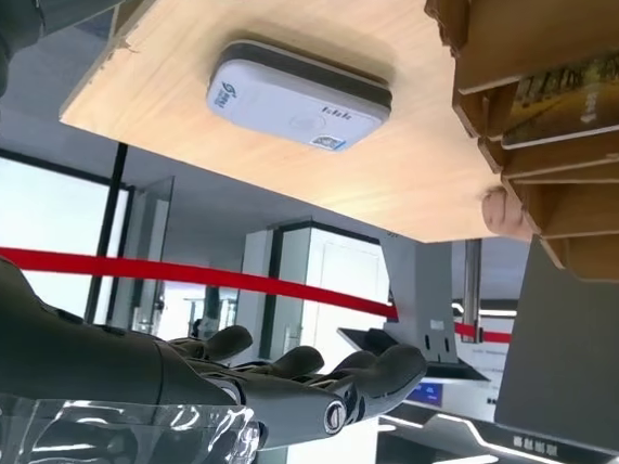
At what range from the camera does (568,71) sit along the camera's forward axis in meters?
0.169

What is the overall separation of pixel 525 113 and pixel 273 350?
12.687ft

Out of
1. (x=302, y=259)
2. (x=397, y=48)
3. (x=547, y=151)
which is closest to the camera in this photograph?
(x=547, y=151)

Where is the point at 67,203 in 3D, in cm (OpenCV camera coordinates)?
(-165.8, -19.6, 319.2)

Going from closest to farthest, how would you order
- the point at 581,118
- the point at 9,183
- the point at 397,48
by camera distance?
1. the point at 581,118
2. the point at 397,48
3. the point at 9,183

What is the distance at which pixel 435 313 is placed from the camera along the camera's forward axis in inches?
62.70

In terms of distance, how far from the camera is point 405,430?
8138 millimetres

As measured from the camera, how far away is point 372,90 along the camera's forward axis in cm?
33.6

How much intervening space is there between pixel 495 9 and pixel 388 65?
133 mm

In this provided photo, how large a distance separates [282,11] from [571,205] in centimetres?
19.8

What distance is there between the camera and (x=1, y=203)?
2929 mm

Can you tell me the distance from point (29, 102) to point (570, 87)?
262.6 cm

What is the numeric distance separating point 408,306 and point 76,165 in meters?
2.531

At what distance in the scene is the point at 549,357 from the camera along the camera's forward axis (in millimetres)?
346

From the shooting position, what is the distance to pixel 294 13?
0.932 ft

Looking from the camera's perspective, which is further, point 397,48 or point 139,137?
point 139,137

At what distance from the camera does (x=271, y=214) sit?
150.39 inches

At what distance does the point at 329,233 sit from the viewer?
397.4 centimetres

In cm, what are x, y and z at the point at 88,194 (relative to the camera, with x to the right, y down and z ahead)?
(-155.4, -26.1, 327.6)

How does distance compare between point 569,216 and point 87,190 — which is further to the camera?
point 87,190

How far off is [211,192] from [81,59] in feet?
5.262

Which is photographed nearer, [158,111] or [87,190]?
[158,111]

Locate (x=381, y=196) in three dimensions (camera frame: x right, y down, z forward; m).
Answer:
(0.092, -0.045, 0.606)
